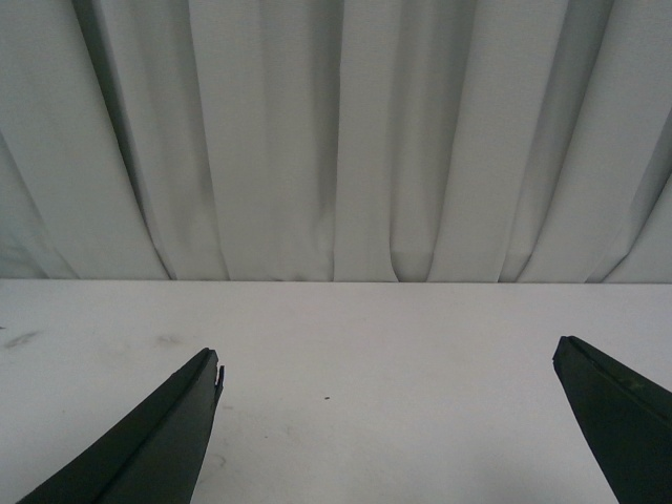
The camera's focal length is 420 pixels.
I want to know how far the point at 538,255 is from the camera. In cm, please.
Around 54.2 cm.
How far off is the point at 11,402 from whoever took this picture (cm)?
Depth: 41.5 cm.
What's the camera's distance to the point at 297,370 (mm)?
447 mm, roughly.
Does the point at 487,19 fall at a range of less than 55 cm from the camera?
yes
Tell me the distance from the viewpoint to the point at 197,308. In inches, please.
Roughly 21.3 in.
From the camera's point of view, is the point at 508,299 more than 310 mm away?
yes
